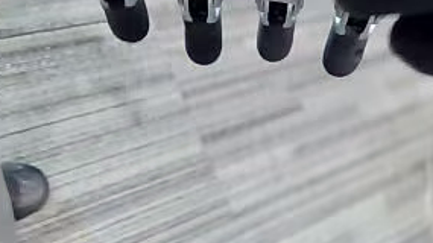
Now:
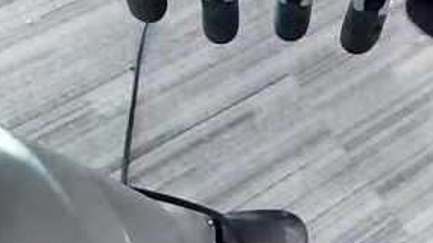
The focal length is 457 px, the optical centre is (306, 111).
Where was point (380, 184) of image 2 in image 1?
[205, 133]
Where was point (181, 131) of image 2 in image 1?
[21, 33]
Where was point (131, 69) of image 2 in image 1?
out of view
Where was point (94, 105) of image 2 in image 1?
out of view
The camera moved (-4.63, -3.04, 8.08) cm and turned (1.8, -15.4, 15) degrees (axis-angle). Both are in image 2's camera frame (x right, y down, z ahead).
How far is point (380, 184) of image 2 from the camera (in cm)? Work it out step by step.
Same point in image 1: (205, 133)
Lens distortion: small
Corrected for the turn = (205, 133) rotated by (-1.8, 15.4, -15) degrees = (339, 156)
Disparity in x = 339 − 380 = -41 px
Pixels from centre = 339 − 306 = 33 px
Depth = (focal length × move right − pixels from centre × move ahead) ÷ disparity = (457 × (-4.63) − 33 × 8.08) ÷ (-41) = (-2115.91 − 266.64) ÷ (-41) = -2382.55 ÷ (-41) = 58.1 cm
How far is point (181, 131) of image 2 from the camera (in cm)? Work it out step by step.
Same point in image 1: (21, 33)
Lens distortion: small
Corrected for the turn = (21, 33) rotated by (-1.8, 15.4, -15) degrees = (163, 108)
Disparity in y = 108 − 131 = -23 px
Pixels from centre = 108 − 111 = -3 px
Depth = (focal length × move down − pixels from centre × move ahead) ÷ disparity = (457 × (-3.04) − (-3) × 8.08) ÷ (-23) = (-1389.28 − (-24.24)) ÷ (-23) = -1365.04 ÷ (-23) = 59.3 cm
